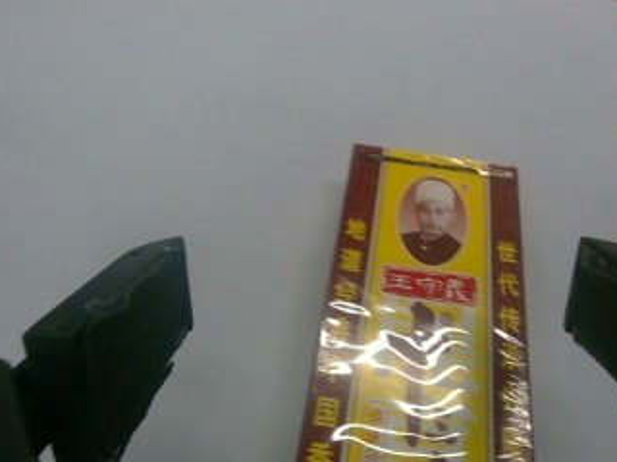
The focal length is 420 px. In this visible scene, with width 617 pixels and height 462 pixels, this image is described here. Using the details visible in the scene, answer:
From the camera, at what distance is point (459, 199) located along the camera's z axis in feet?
0.45

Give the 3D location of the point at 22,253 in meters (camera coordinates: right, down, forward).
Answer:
(-0.106, 0.008, 0.163)

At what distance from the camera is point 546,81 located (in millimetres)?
200

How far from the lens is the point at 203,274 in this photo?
15.5 centimetres

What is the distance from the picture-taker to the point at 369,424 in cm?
10.5

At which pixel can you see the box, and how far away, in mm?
[429, 318], 117 mm

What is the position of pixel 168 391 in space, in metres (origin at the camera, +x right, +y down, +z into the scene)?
(-0.044, 0.051, 0.135)

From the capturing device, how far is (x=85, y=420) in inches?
2.47

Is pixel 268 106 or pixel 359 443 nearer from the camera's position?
pixel 359 443

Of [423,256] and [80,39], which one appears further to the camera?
[80,39]

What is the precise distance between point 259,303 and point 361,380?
50mm

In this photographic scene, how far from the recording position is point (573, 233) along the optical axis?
160mm

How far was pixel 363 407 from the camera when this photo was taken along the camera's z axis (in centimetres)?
10.7

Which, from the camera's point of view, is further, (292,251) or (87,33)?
(87,33)

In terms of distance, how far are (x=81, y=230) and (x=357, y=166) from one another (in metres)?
0.11

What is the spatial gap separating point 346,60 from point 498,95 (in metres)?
0.08

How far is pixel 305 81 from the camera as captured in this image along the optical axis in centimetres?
20.0

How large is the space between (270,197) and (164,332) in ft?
0.31
